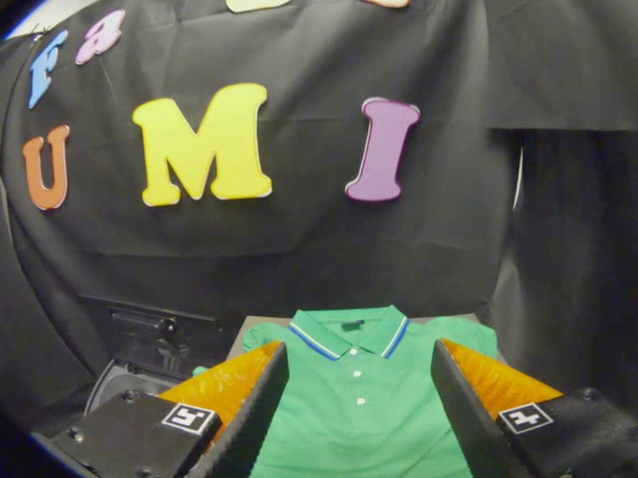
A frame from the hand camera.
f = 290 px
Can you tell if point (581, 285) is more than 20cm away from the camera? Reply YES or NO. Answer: YES
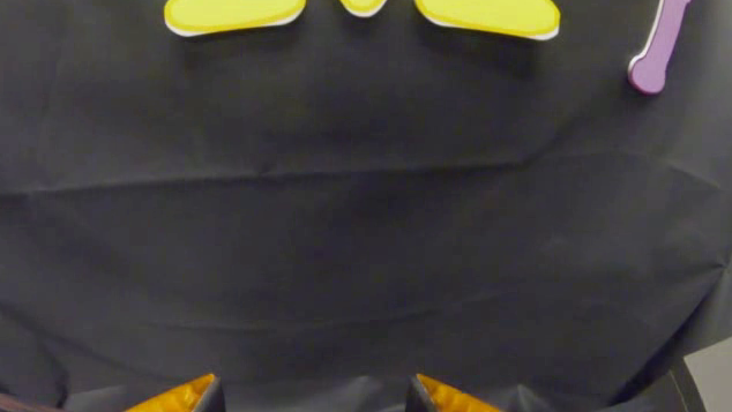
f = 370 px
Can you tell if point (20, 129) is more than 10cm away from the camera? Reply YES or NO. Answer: YES
